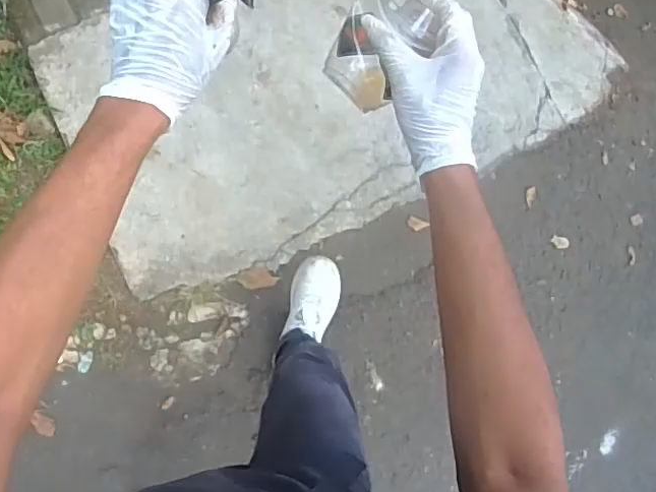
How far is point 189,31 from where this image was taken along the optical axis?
44.5 cm

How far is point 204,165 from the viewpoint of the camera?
157.6cm

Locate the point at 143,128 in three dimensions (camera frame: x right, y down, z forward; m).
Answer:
(-0.132, -0.086, 0.436)

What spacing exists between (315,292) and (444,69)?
988 mm

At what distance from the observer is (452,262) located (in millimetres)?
480

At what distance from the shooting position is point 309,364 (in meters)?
0.913

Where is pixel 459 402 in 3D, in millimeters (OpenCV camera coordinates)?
(105, 115, 461)

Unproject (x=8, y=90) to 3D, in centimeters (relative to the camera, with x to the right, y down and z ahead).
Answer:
(-83.8, -43.2, 149.0)

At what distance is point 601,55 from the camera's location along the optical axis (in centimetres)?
208.3

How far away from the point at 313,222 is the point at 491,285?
1.180 meters

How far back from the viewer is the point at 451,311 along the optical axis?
0.479 metres

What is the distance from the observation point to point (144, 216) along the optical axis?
1.495 m

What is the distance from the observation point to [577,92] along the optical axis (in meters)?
2.013

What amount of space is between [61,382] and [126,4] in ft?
3.780

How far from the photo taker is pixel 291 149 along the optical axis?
166.8cm
